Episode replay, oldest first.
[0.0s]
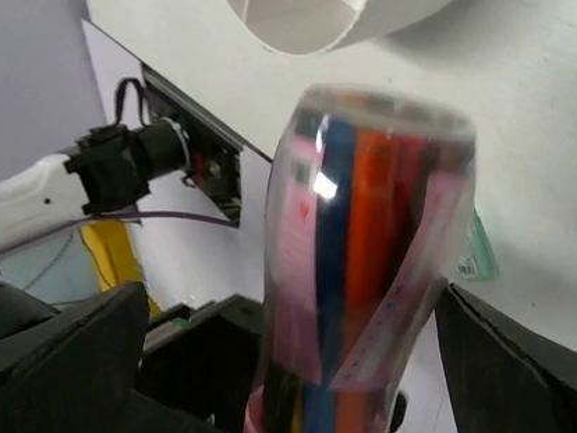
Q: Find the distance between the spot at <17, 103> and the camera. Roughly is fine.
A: Around 83 centimeters
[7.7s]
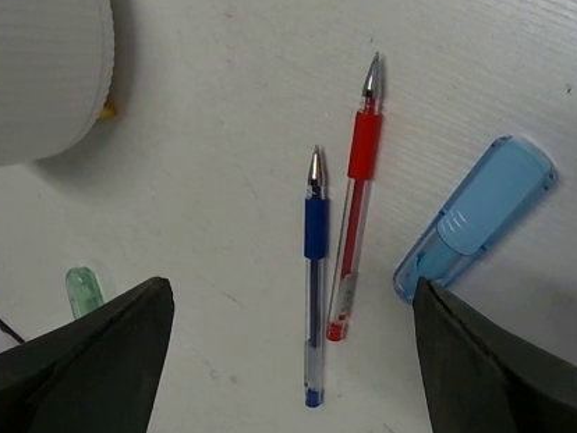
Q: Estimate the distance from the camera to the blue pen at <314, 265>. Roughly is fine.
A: Around 27 centimeters
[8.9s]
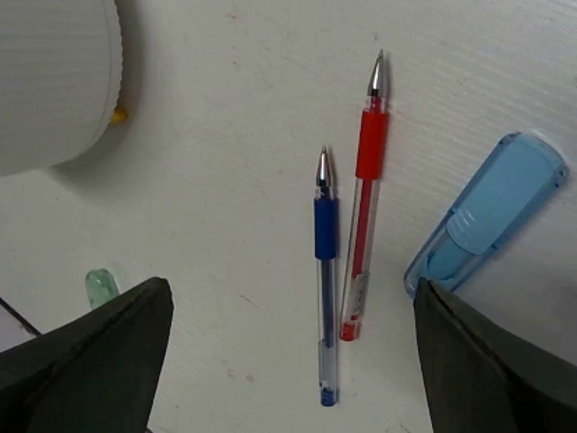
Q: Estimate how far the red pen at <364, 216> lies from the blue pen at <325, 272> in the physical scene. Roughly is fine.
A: Around 4 centimeters
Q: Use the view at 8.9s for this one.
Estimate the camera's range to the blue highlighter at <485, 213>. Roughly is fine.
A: Around 21 centimeters
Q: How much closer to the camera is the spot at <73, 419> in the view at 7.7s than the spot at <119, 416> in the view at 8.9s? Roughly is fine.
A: 2 centimeters
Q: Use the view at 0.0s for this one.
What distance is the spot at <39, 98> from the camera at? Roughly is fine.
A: Around 85 centimeters
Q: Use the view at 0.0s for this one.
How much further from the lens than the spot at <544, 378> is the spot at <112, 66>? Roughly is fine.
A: Around 71 centimeters
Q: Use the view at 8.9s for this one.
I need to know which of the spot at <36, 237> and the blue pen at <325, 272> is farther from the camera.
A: The spot at <36, 237>
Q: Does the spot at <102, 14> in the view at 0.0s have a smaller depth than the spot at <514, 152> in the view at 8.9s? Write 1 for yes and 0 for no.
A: 0
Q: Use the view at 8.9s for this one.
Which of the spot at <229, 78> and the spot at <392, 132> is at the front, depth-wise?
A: The spot at <392, 132>
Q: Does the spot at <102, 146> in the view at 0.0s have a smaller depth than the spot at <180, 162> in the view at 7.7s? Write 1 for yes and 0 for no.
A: 0
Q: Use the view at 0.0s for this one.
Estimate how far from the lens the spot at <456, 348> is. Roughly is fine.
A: Around 13 centimeters
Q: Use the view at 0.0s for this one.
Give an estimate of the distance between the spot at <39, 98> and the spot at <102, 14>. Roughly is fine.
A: Around 18 centimeters
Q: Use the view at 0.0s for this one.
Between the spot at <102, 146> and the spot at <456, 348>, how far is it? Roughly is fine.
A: Around 51 centimeters
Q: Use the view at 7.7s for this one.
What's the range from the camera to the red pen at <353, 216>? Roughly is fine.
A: Around 25 centimeters
